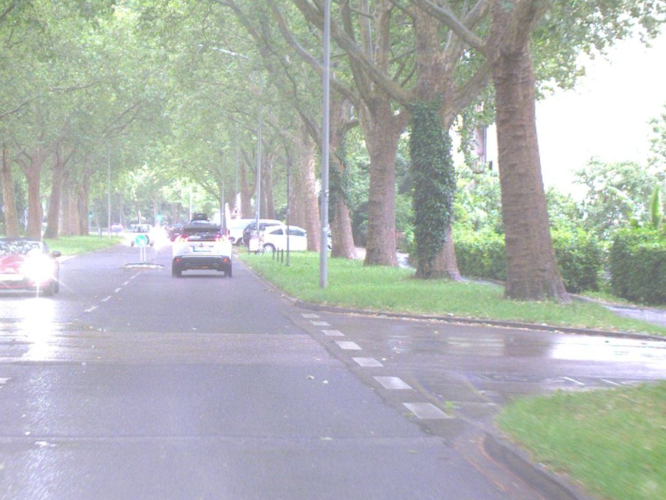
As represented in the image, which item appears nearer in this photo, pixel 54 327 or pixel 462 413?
pixel 462 413

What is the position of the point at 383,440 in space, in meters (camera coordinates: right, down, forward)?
(0.36, 1.33, 14.90)

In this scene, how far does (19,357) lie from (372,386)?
4.40 metres

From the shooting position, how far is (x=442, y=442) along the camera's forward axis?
14.4 metres

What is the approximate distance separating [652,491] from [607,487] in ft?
1.92

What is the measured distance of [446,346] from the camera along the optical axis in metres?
24.4

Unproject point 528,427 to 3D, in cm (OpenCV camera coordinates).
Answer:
(127, 115, 1378)

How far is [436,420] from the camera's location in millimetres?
16026

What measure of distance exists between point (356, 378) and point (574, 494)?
898cm

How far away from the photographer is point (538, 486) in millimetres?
12181

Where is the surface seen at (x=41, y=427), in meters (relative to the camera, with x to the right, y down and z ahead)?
(-2.09, 1.26, 14.99)

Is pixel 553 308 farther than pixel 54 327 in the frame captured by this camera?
Yes

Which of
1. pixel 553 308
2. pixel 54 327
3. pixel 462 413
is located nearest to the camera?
pixel 462 413

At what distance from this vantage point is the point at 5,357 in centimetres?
2196

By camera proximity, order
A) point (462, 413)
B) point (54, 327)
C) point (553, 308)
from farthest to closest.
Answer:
1. point (553, 308)
2. point (54, 327)
3. point (462, 413)

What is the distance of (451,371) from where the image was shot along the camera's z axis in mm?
21475

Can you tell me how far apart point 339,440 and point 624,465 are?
13.3ft

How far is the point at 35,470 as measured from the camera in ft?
41.2

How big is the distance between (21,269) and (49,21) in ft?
102

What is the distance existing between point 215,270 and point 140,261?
12769 millimetres

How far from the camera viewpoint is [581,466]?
38.7ft

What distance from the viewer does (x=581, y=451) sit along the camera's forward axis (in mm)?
12189
